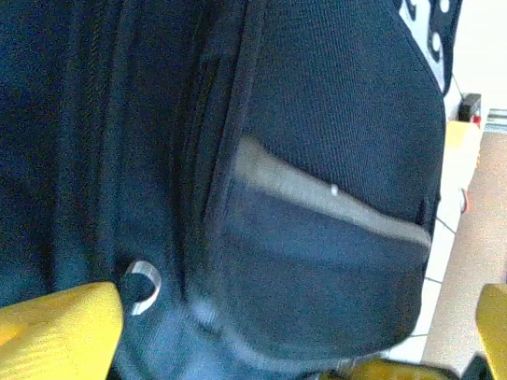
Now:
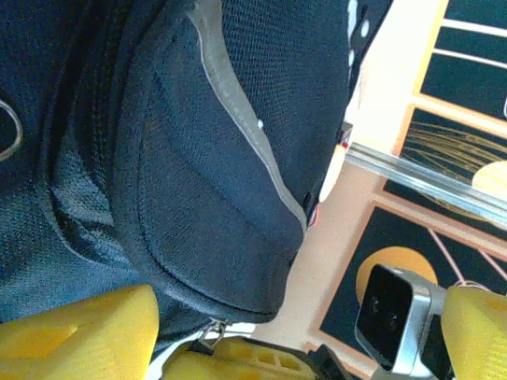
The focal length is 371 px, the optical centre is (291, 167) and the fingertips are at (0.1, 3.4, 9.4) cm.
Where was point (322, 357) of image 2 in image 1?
[476, 370]
